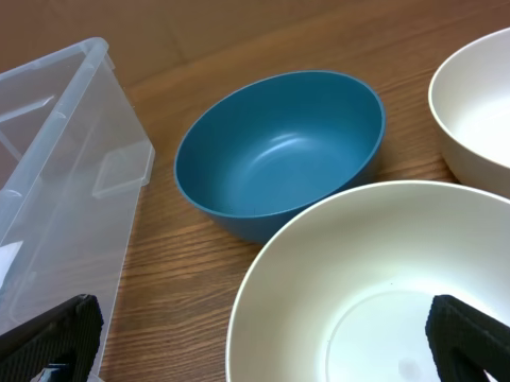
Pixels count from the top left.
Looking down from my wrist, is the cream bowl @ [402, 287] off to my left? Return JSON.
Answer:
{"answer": false}
